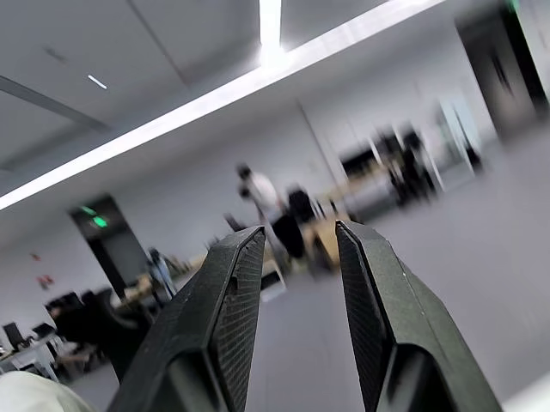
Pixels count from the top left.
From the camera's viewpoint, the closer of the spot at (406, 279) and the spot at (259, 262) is the spot at (406, 279).
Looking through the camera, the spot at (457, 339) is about 5.5 cm away.
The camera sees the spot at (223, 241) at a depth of 8.0 cm.
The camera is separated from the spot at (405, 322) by 5.5 cm.
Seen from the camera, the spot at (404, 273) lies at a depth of 6.6 cm.
